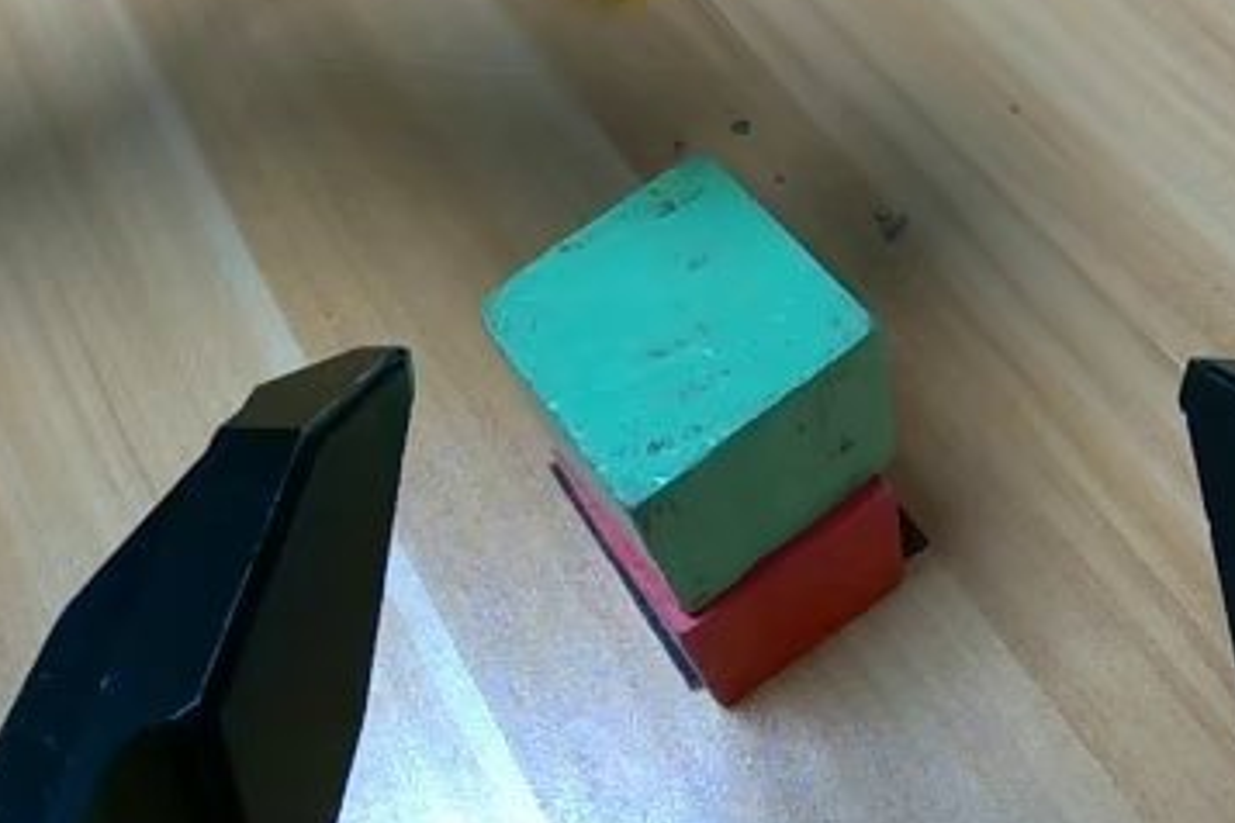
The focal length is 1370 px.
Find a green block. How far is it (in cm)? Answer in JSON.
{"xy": [707, 368], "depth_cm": 17.7}
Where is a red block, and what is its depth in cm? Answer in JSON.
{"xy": [821, 579], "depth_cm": 21.6}
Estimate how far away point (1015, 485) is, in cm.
24.5
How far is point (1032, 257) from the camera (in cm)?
27.0
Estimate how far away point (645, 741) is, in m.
0.232
